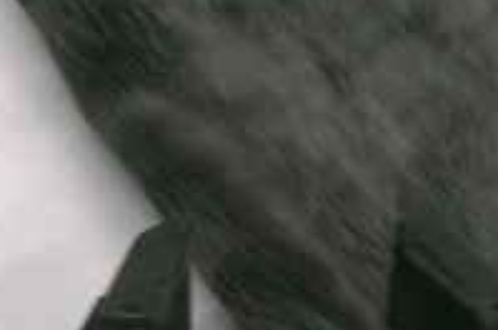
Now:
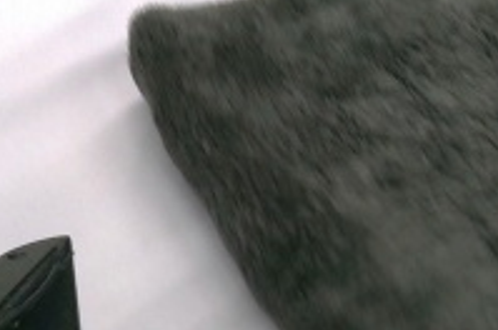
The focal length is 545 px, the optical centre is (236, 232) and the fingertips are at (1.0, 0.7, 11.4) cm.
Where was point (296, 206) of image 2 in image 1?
[117, 13]
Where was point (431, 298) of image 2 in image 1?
[253, 106]
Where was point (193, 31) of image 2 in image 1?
out of view
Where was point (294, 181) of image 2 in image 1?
out of view
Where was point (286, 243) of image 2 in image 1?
[103, 47]
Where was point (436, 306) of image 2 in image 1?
[257, 112]
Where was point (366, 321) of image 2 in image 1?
[182, 122]
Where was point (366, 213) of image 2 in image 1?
[196, 31]
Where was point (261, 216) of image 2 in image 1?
[81, 23]
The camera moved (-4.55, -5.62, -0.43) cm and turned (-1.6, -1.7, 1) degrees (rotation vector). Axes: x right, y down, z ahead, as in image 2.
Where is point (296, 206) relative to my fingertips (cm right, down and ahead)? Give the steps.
Match in image 1: (117, 13)
Lens distortion: small
Corrected for the turn = (117, 13) rotated by (1.6, 1.7, -1) degrees = (129, -1)
Shift in y = -1 - 206 = -207 px
Pixels from centre = -1 - 232 = -233 px
Depth = (focal length × move down - pixels from centre × move ahead) / shift = (545 × (-5.62) - (-233) × (-0.43)) / (-207) = (-3062.9 - 100.19) / (-207) = -3163.09 / (-207) = 15.3 cm
Right of the camera = (x - centre x) × depth / focal length = (296 - 236) × 15.3 / 545 = 1.7 cm
Down from the camera = (y - centre y) × depth / focal length = (206 - 232) × 15.3 / 545 = -0.7 cm
Offset = (right, down, depth) - fingertips = (1.7, -0.7, 15.3) - (1.0, 0.7, 11.4) = (0.7, -1.4, 3.9) cm
Would the fingertips close on that exact spot? no
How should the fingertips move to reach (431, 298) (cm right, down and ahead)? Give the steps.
Match in image 1: (253, 106)
Lens distortion: small
Corrected for the turn = (253, 106) rotated by (1.6, 1.7, -1) degrees = (267, 89)
Shift in y = 89 - 298 = -209 px
Pixels from centre = 89 - 232 = -143 px
Depth = (focal length × move down - pixels from centre × move ahead) / shift = (545 × (-5.62) - (-143) × (-0.43)) / (-209) = (-3062.9 - 61.49) / (-209) = -3124.39 / (-209) = 14.9 cm
Right of the camera = (x - centre x) × depth / focal length = (431 - 236) × 14.9 / 545 = 5.3 cm
Down from the camera = (y - centre y) × depth / focal length = (298 - 232) × 14.9 / 545 = 1.8 cm
Offset = (right, down, depth) - fingertips = (5.3, 1.8, 14.9) - (1.0, 0.7, 11.4) = (4.3, 1.1, 3.5) cm
Would the fingertips close on that exact spot? no
